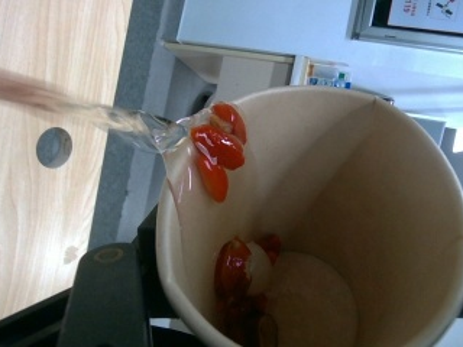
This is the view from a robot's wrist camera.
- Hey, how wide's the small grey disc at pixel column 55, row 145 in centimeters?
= 4.0
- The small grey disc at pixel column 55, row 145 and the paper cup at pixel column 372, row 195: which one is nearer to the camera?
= paper cup
